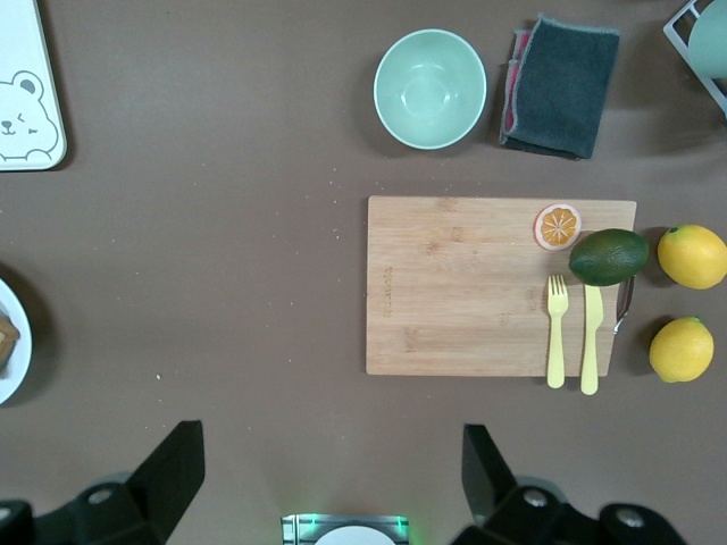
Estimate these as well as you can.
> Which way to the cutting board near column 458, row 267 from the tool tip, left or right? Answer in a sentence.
In this image, the cutting board near column 458, row 267 sits on the gripper's right.
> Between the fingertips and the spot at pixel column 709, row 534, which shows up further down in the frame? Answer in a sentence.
The spot at pixel column 709, row 534 is further down in the frame.
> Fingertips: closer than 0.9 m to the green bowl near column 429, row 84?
Yes.
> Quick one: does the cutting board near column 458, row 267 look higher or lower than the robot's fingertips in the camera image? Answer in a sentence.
In the camera image, the cutting board near column 458, row 267 appears higher than the robot's fingertips.
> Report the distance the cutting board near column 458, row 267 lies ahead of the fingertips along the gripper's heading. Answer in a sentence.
Counting only the direction the gripper points, the cutting board near column 458, row 267 is ahead of the jaw tips by 15.5 in.
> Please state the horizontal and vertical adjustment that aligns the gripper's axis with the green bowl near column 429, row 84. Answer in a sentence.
Aligning the claw with the green bowl near column 429, row 84 in the tool frame takes 3.4 in to the right and 9.3 in up.
